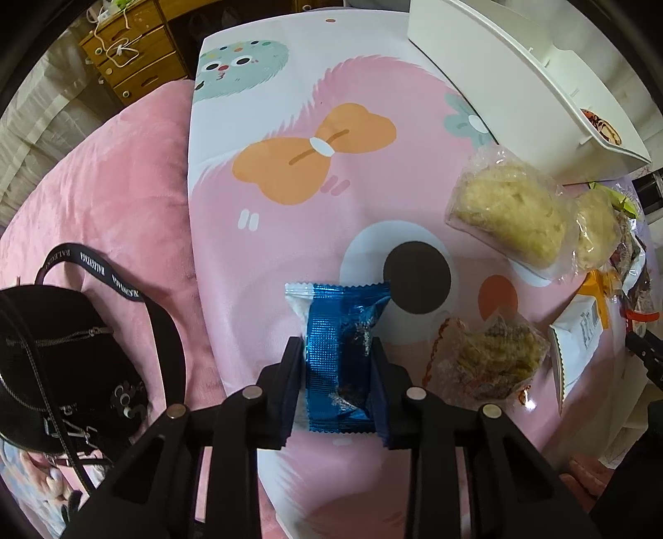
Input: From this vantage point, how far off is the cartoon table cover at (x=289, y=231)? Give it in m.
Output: 0.138
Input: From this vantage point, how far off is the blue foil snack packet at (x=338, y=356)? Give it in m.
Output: 0.103
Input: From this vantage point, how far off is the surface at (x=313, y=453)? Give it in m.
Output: 0.119
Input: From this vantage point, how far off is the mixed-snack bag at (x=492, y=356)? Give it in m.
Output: 0.102
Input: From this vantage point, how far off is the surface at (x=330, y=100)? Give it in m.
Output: 0.156
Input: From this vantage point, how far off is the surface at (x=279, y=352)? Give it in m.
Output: 0.128
